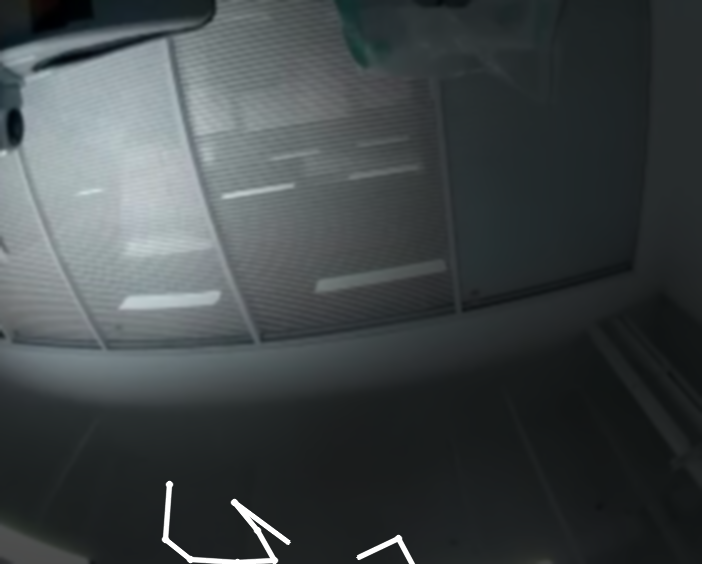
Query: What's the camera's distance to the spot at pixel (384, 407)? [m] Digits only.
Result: 2.43
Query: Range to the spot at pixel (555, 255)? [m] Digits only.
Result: 1.70
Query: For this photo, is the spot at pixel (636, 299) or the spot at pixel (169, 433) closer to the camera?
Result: spot at pixel (636, 299)
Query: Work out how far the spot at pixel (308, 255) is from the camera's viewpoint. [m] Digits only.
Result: 1.78
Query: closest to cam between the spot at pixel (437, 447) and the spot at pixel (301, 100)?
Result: spot at pixel (301, 100)
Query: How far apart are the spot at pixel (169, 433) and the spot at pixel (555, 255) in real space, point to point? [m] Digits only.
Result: 3.11
